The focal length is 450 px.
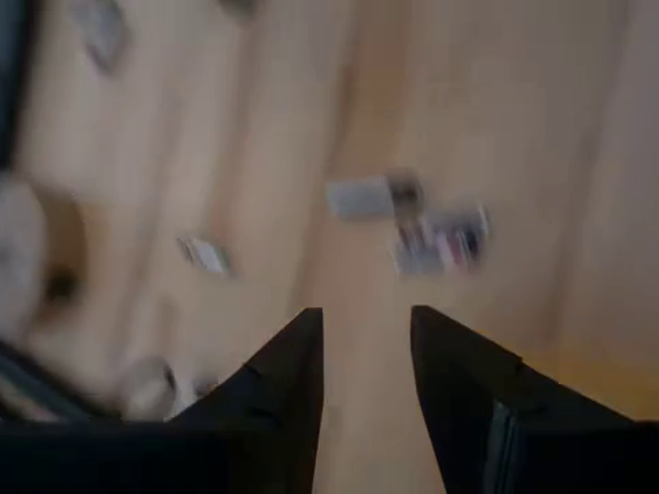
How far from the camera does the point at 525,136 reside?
20.9cm

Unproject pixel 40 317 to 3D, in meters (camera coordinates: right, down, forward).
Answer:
(-0.247, 0.060, 0.371)

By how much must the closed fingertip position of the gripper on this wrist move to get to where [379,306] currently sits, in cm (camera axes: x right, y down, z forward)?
(1.9, 1.2, 12.9)

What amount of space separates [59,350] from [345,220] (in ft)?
0.991

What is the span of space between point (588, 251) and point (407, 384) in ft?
0.345

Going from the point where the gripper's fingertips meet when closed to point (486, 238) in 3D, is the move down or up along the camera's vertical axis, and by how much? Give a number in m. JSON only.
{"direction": "up", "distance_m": 0.024}

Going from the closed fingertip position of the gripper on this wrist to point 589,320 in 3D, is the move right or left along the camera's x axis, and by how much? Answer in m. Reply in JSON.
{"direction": "right", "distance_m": 0.103}

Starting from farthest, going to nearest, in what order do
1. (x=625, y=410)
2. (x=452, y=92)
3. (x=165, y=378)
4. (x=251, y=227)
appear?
(x=165, y=378) > (x=251, y=227) > (x=452, y=92) > (x=625, y=410)

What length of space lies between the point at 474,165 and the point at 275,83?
14.3cm

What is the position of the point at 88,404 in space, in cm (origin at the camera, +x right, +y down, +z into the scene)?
(-19.5, 12.8, 35.3)

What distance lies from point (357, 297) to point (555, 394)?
18.3cm

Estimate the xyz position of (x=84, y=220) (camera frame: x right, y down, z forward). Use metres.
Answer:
(-0.216, -0.024, 0.385)

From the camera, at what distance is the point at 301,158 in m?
0.273

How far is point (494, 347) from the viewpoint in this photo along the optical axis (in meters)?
0.081

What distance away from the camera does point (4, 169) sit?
45.7 cm

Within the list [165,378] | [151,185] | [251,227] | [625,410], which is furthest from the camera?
[151,185]

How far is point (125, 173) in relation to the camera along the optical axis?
0.361 metres

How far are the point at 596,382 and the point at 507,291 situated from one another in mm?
51

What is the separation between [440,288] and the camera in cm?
22.3

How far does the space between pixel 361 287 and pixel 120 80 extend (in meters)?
0.289

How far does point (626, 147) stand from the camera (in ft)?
0.619

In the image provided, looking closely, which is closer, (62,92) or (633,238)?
(633,238)

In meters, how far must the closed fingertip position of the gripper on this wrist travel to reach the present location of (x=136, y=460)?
0.078

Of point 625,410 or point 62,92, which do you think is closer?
point 625,410

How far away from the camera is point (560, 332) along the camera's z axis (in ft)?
0.640

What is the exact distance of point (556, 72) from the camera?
0.205m
